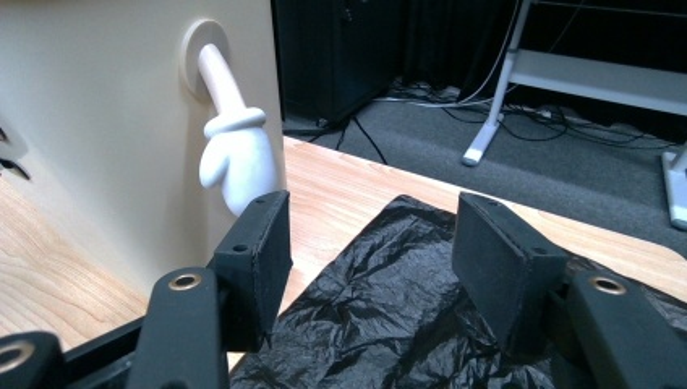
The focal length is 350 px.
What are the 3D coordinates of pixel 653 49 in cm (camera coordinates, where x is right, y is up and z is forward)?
(124.6, 58.0, 140.3)

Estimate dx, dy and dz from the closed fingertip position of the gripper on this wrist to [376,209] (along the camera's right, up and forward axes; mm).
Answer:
(31, -12, 302)

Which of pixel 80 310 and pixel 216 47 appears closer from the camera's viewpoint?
pixel 216 47

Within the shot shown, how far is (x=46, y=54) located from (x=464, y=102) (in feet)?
6.459

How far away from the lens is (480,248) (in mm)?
88

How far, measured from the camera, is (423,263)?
1.125ft

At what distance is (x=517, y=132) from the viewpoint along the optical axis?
171.3 centimetres

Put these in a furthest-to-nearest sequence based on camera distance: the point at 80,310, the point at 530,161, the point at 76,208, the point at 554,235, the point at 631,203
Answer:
the point at 530,161 > the point at 631,203 > the point at 554,235 > the point at 80,310 > the point at 76,208

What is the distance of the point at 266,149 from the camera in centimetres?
16.7

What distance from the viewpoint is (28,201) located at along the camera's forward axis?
44.6 cm

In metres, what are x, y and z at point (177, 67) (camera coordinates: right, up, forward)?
(-0.079, 0.061, 0.168)

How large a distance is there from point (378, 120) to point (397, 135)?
0.170 m

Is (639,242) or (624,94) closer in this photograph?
(639,242)

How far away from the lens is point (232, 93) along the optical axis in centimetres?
16.6

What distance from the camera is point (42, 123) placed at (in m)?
0.139

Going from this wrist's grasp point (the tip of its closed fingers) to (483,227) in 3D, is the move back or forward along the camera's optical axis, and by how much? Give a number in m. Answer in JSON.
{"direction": "back", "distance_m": 0.027}

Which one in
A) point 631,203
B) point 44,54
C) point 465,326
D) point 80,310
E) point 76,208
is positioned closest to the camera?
point 44,54

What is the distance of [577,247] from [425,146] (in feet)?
4.306

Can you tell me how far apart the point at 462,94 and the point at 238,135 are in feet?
6.246

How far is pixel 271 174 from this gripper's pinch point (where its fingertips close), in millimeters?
74

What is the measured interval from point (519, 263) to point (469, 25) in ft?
6.615

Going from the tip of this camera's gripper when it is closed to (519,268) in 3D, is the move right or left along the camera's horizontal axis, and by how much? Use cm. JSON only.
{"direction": "right", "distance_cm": 2.7}

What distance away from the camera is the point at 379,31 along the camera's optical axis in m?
1.718

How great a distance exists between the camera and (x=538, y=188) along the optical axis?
138.8cm

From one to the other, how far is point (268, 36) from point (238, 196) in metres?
0.112

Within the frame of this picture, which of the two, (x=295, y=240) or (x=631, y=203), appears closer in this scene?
(x=295, y=240)

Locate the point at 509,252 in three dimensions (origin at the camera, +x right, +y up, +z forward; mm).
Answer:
(36, -12, 75)
